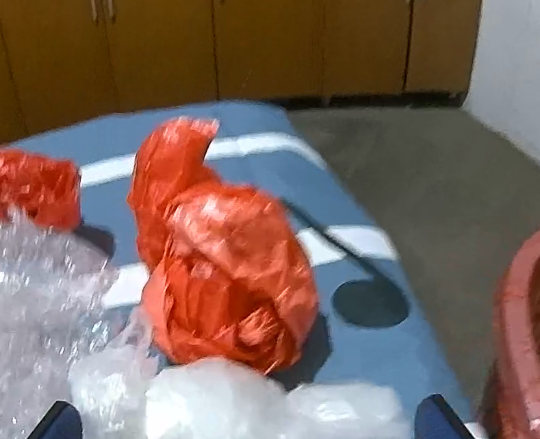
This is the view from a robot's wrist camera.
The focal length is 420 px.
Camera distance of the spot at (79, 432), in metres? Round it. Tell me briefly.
From the lens, the spot at (79, 432) is about 0.10 metres away.

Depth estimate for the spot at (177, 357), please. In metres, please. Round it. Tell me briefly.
The spot at (177, 357) appears at a camera distance of 0.15 metres.

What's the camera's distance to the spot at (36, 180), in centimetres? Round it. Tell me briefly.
The distance from the camera to the spot at (36, 180) is 20 centimetres.

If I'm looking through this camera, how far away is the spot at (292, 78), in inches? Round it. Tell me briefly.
Along the camera's viewing axis, the spot at (292, 78) is 63 inches out.

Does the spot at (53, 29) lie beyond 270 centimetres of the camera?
Nope

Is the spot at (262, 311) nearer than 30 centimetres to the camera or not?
Yep

